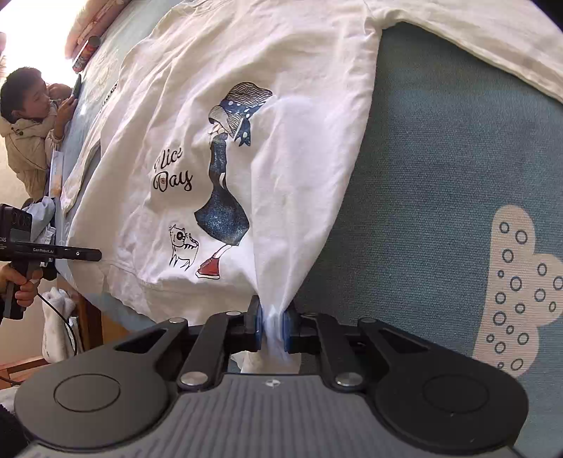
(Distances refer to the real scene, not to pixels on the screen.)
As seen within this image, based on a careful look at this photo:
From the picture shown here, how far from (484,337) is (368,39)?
243mm

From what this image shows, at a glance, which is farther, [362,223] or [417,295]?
[362,223]

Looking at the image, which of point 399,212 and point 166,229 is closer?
point 399,212

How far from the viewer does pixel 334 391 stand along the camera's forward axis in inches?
2.10

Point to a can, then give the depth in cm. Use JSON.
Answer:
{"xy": [87, 52], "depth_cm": 65.7}

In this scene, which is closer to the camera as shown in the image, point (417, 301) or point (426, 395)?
point (426, 395)

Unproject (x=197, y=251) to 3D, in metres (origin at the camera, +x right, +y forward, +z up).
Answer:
(-0.065, 0.224, -0.008)

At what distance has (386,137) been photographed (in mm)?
171

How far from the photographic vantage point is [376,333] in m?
0.081

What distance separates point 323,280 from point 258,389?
0.495ft

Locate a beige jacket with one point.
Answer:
[27,133]

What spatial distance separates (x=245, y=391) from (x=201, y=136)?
22.0 cm

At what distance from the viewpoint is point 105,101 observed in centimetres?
48.1

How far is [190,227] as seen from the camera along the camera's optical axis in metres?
0.237

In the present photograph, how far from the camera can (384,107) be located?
6.69 inches

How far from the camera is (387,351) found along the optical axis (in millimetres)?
66

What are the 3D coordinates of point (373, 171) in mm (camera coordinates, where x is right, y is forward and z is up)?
(75, 178, 52)

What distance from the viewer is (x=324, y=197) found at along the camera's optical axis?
0.145m

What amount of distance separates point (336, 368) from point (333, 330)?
27mm
